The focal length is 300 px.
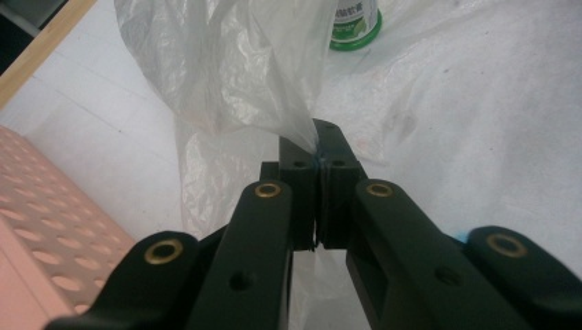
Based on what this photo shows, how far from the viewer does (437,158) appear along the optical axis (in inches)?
5.58

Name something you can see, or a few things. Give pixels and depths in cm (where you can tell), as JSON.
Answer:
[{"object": "small green-labelled container", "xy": [354, 24], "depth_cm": 16.7}, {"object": "film", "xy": [227, 76]}]

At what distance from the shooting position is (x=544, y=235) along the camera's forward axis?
118 millimetres

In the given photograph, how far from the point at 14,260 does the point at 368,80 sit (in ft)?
0.555

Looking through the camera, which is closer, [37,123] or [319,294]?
[319,294]

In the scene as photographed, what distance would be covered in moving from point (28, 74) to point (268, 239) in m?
0.396

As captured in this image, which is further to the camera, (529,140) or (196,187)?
(196,187)

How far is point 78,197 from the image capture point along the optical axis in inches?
7.17

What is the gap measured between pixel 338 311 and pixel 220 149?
0.105 m

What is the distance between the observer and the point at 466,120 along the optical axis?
145mm

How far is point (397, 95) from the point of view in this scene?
0.528ft

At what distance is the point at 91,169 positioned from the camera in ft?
0.684

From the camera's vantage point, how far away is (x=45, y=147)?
23.3 centimetres

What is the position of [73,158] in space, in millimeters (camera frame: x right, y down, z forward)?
(-160, -4, 218)

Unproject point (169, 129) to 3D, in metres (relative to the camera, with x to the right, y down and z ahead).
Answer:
(-0.082, -0.024, 0.201)

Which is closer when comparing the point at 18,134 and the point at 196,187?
the point at 196,187

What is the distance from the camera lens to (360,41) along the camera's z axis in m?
0.177

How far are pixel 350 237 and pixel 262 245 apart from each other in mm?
37
